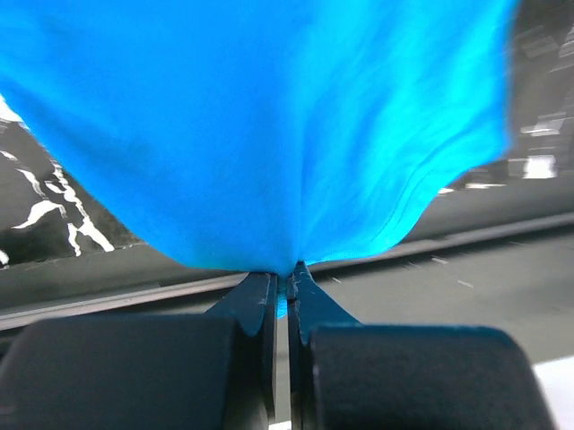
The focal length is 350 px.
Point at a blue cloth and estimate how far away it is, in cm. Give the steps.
Location: (257, 134)
Edge pixels: (38, 137), (507, 137)
Span in pixels = 507 - 38 = 469 px
True span ≈ 20.8 cm
Depth = focal length * true span / span in pixels = 350 * 20.8 / 469 = 15.5 cm
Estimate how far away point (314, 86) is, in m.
0.15
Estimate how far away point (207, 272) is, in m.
0.19
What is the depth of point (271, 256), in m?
0.14
